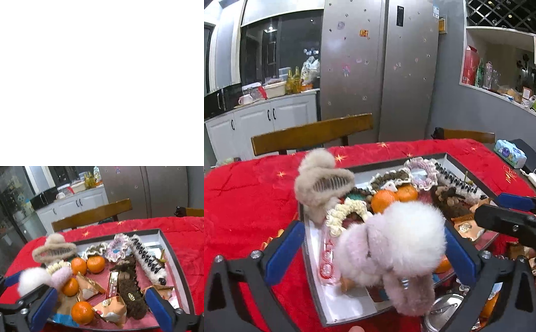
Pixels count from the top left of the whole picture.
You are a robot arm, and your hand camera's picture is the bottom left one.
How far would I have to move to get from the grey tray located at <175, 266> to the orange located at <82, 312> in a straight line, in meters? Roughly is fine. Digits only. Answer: 0.18
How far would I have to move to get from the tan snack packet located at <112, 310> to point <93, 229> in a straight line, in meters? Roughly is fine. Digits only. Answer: 0.31
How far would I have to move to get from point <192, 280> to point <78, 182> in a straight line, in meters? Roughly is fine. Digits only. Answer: 1.74
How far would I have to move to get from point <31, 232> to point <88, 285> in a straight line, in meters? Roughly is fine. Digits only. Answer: 2.06
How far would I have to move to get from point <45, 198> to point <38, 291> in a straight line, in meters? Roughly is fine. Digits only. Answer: 1.79
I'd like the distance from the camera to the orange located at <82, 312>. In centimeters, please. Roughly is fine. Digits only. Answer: 14
